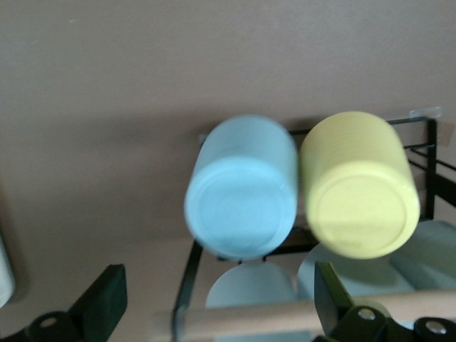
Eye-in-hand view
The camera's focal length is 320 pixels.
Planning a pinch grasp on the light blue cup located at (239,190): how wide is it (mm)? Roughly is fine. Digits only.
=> 58
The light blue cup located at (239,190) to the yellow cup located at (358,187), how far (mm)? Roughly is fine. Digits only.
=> 60
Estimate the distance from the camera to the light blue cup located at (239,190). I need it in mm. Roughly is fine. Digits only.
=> 158
